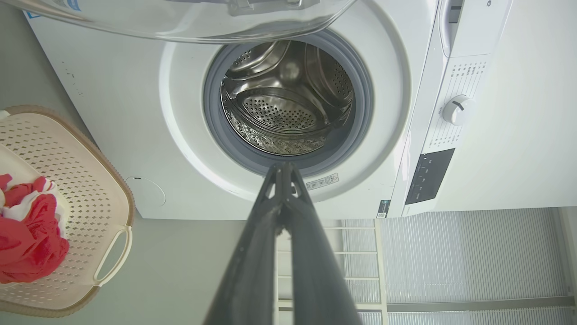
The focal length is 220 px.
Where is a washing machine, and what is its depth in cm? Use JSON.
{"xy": [261, 100], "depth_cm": 84.0}
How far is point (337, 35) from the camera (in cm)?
38.3
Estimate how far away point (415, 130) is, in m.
0.46
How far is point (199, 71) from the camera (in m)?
0.43
